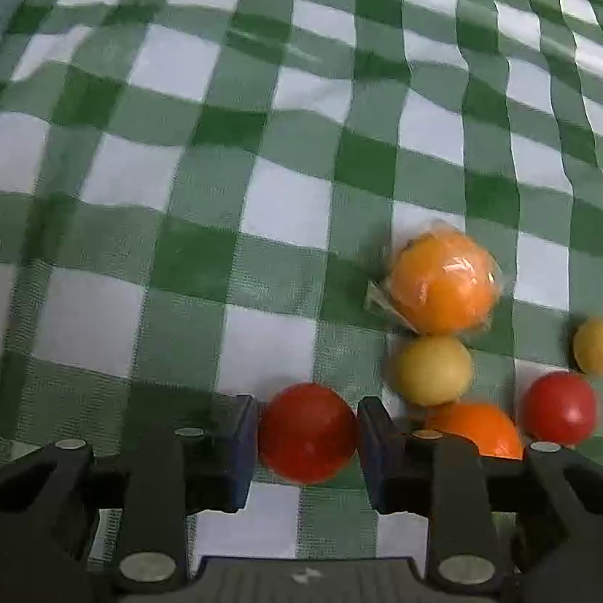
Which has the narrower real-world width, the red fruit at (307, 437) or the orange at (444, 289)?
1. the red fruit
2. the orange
1
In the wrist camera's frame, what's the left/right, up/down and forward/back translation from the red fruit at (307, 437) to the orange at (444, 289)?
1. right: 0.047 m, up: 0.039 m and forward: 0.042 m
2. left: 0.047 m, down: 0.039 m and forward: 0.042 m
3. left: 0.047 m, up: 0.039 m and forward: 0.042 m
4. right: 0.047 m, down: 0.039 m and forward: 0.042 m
1
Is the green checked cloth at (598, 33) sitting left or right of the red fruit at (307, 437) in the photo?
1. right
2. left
1
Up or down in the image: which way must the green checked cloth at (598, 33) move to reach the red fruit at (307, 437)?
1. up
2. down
2
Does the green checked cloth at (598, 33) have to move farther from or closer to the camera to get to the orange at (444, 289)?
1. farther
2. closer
2
